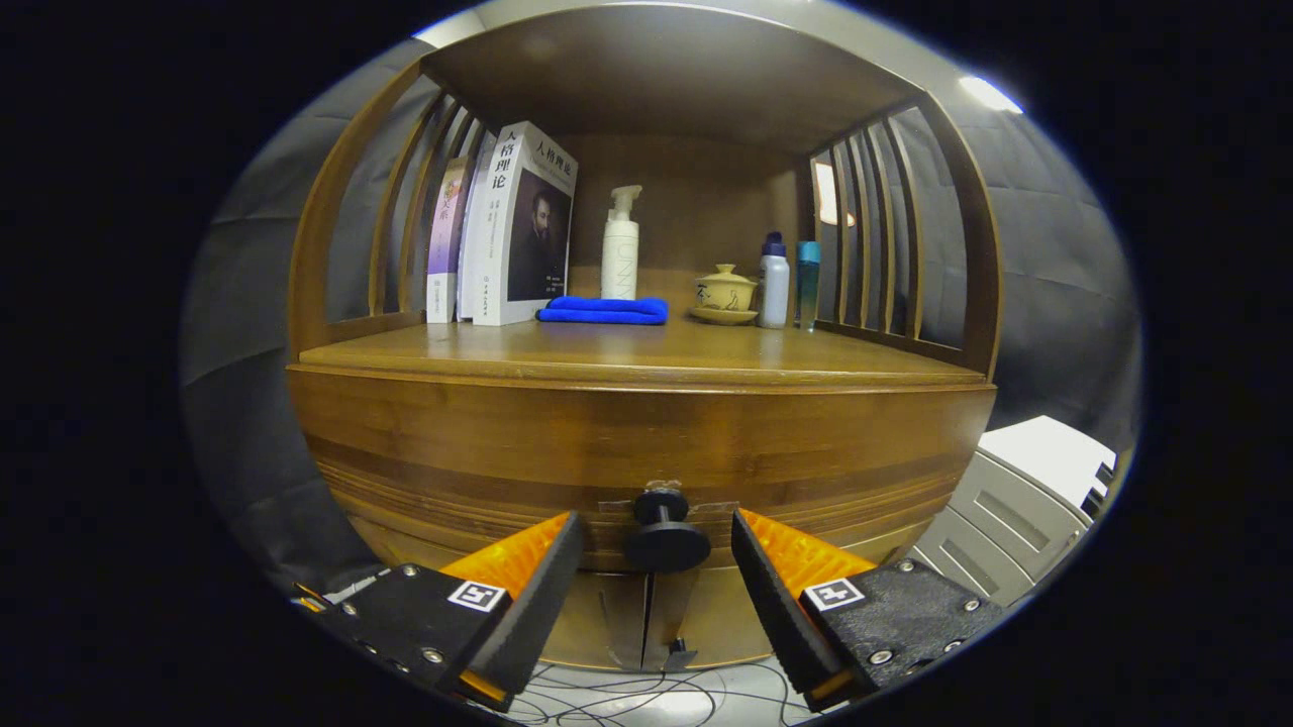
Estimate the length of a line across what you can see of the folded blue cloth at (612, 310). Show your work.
True span ≈ 12.8 cm
Endpoints: (542, 309), (667, 311)
Apparent span = √((667 - 542)² + (311 - 309)²) = 125 px
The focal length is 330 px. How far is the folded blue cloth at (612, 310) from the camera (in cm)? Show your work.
Depth = focal length · true span / apparent span = 330 · 12.8 / 125 = 33.8 cm
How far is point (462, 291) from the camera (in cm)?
29.1
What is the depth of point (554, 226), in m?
0.351
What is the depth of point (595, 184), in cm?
41.2
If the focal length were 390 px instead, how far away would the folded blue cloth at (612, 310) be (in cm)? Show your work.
Depth = focal length · true span / apparent span = 390 · 12.8 / 125 = 39.9 cm
